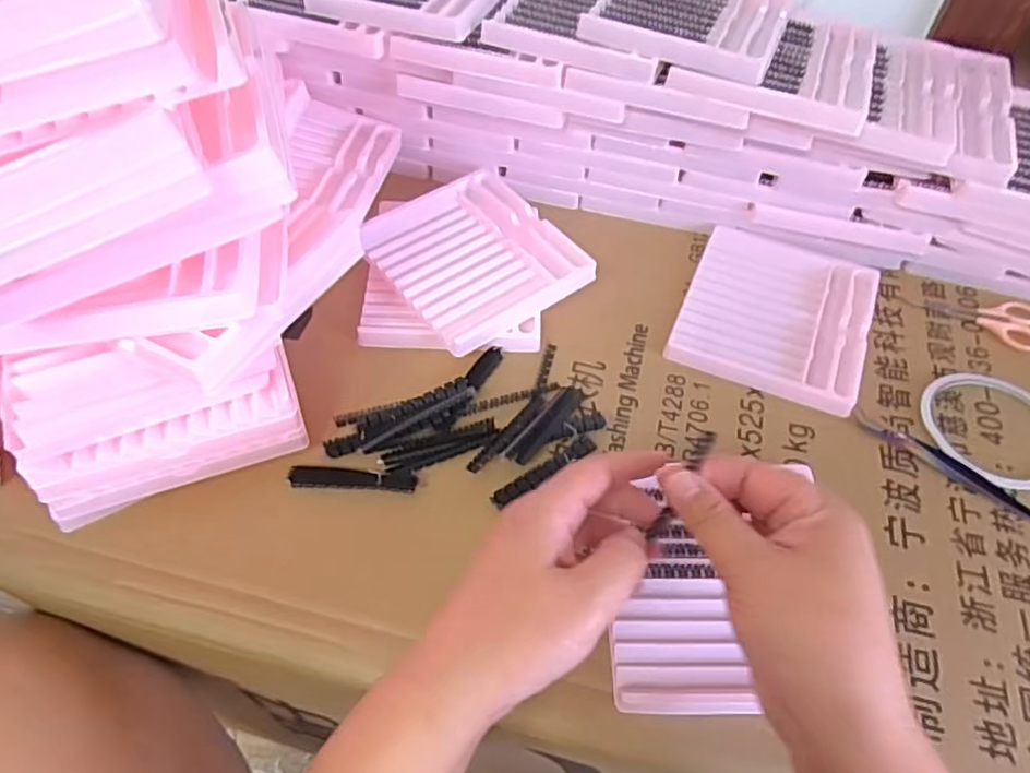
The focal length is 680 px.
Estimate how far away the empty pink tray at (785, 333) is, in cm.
51.6
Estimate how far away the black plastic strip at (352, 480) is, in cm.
42.6
